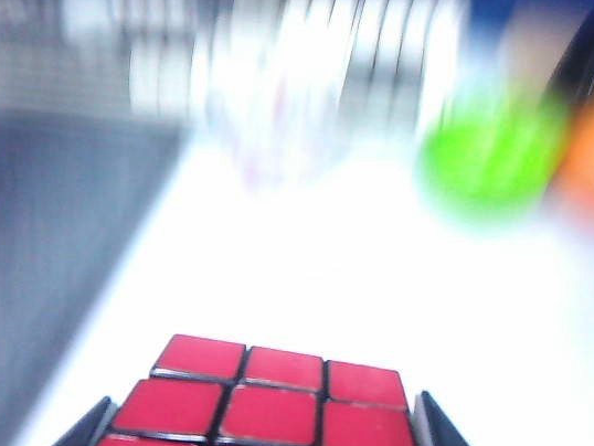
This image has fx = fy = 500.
Estimate, in the real 3D scene, the distance from the spot at column 496, row 401 to the spot at column 108, row 256. Measure in millimeters. Leave out the unit.
Answer:
221
Would you say the spot at column 593, row 420 sits under 100 mm away from the camera? Yes or no?
Answer:
No
I want to know how far the spot at column 507, row 396 is from the camera. Measure in millimeters. Leave out the unit.
Answer:
250
Okay, the spot at column 108, row 256 versus the spot at column 506, row 86: which one's closer to the camera?
Answer:
spot at column 108, row 256
How far does the camera sit from the spot at column 61, row 28? Measure in millimeters. Leave out the unit.
Answer:
429
